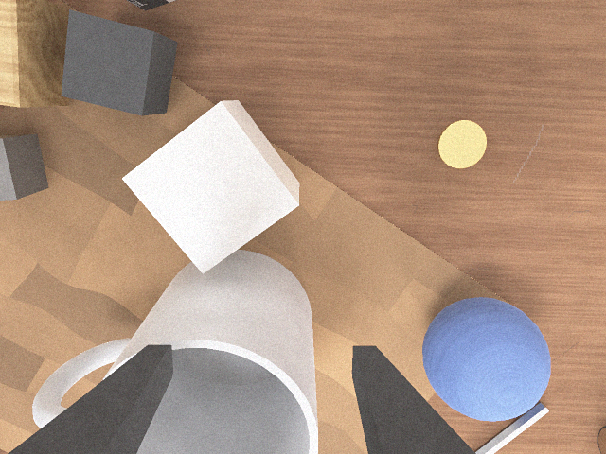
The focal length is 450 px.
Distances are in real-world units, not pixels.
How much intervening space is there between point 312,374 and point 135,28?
14.9 cm

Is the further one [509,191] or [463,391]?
[509,191]

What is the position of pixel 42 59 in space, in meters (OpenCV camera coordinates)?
(-0.106, -0.068, 0.184)

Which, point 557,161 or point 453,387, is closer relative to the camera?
point 453,387

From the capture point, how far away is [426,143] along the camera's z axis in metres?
0.219

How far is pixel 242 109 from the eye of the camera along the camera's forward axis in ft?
0.676

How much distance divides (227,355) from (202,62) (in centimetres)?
14.9

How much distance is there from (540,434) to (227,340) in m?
0.219

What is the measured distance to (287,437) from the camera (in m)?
0.192

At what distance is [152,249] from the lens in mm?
232

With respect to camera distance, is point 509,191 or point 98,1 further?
point 509,191

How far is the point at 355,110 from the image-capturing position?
0.215 meters

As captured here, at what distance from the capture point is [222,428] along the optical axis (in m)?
0.216

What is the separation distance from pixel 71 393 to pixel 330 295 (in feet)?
0.514

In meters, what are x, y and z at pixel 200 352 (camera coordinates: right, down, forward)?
(-0.055, 0.067, 0.243)

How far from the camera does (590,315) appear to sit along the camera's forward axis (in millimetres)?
245

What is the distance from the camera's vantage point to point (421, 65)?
0.210 m

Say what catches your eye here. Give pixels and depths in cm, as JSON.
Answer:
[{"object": "ball", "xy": [486, 358], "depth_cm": 19.2}, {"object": "mug", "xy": [218, 382], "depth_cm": 24.9}, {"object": "coin", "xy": [462, 144], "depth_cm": 21.8}, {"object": "block", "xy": [216, 184], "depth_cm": 17.4}]
